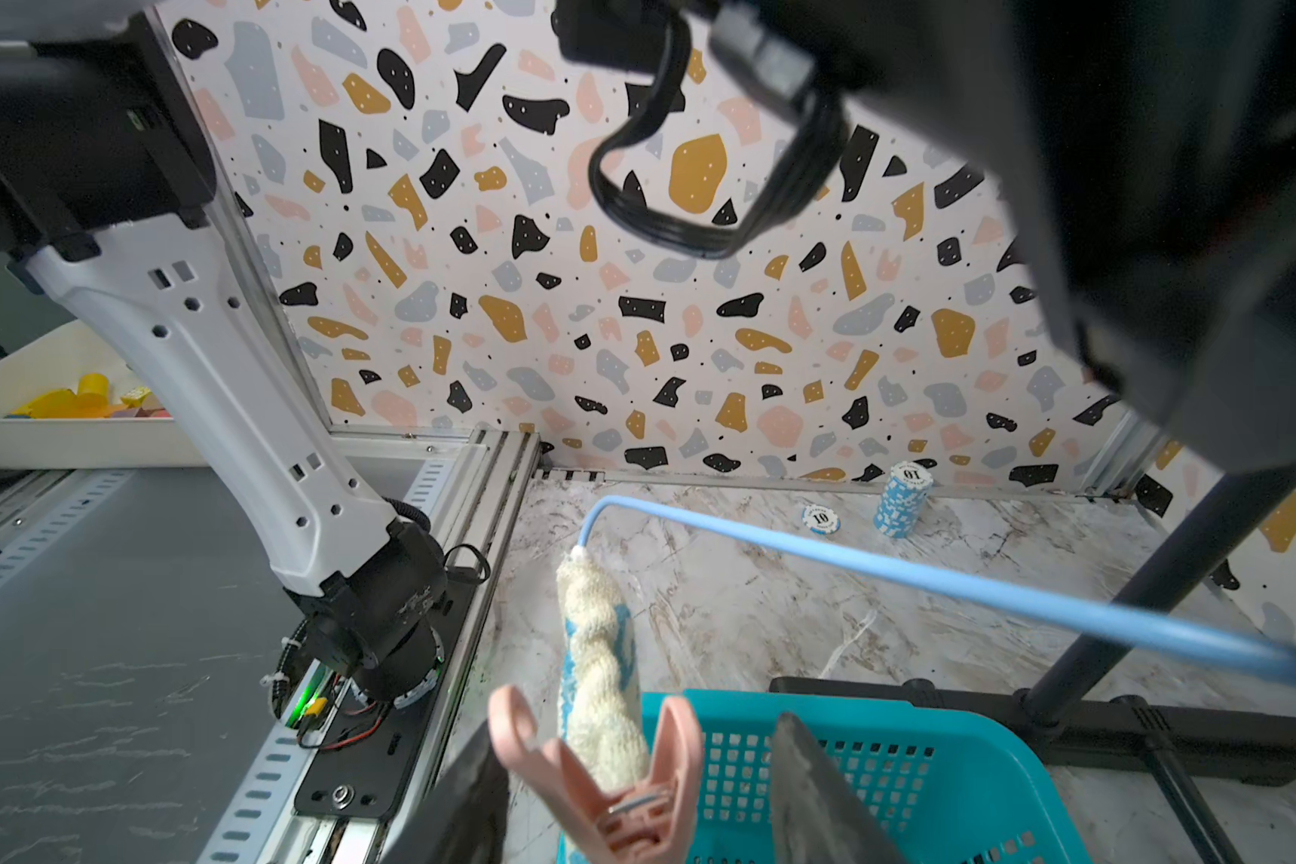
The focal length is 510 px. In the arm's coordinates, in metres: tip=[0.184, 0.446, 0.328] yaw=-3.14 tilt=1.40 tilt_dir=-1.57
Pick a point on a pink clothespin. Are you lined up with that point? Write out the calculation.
Pink clothespin: pixel (610, 799)
Where the gripper would land, going straight down: (639, 786)
Offset right in the picture ≈ -0.006 m
Offset up in the picture ≈ -0.002 m
Picture right, in the arm's axes = (cos(yaw), sin(yaw)) = (cos(-3.14), sin(-3.14)) = (-1.000, -0.002)
Picture up, in the arm's axes = (-sin(yaw), cos(yaw)) = (0.002, -1.000)
Move = offset right × picture right + offset up × picture up = -0.006 × (-1.000, -0.002) + (-0.002) × (0.002, -1.000) = (0.006, 0.002) m
New position = tip + move = (0.184, 0.446) + (0.006, 0.002) = (0.190, 0.448) m
Distance to move = √(0.006² + 0.002²) = 0.006 m
Lined up (within 0.02 m)? 0.006 < 0.02, so yes
